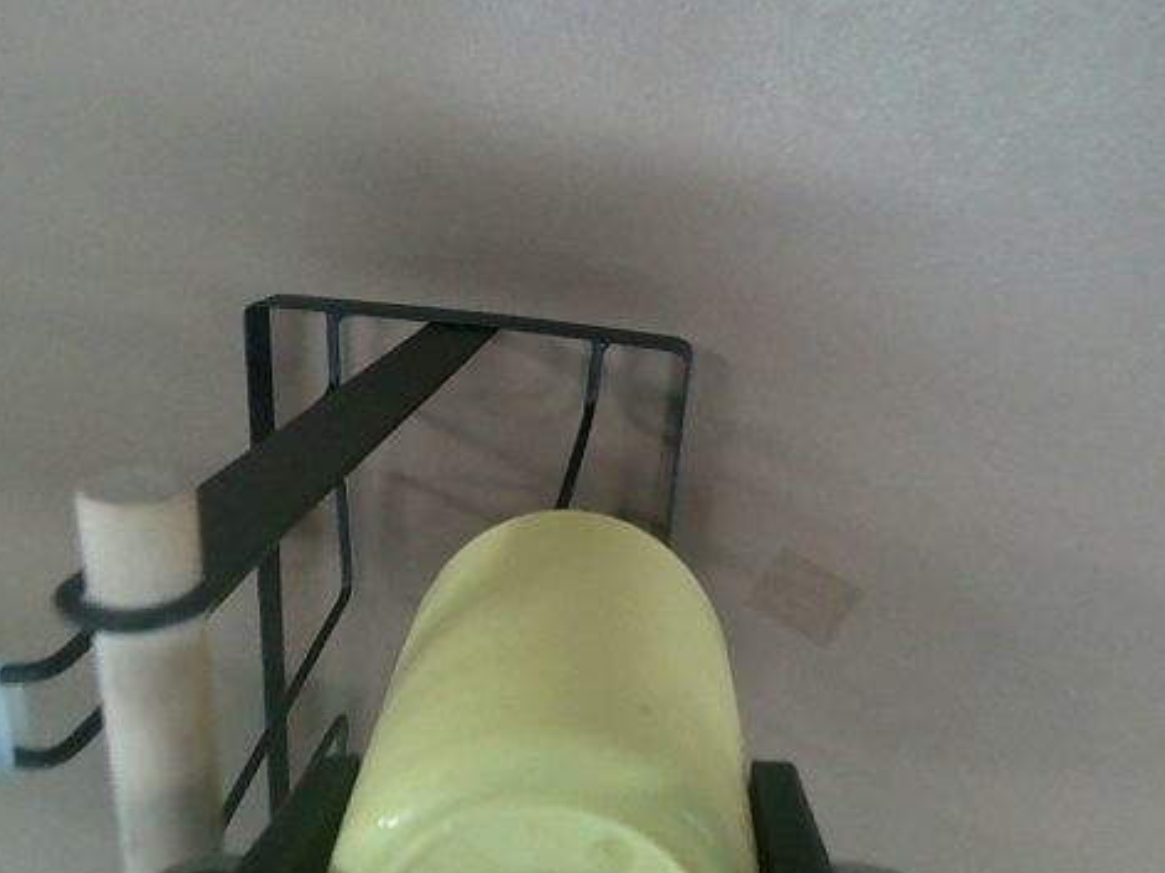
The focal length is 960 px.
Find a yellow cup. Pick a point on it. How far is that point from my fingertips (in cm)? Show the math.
Where the fingertips would meet: at (561, 804), depth ≈ 16.4 cm
Yellow cup: at (545, 871), depth ≈ 12.1 cm
Forward = object depth − fingertip depth = 12.1 − 16.4 = -4.3 cm
Right of the fingertips ≈ 0.1 cm
Down from the fingertips ≈ -0.7 cm
Straight-line distance = √(forward² + right² + down²) = √((-4.3)² + 0.1² + (-0.7)²) = 4.4 cm
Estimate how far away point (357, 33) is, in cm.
25.9
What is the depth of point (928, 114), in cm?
24.9
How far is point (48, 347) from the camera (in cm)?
30.0
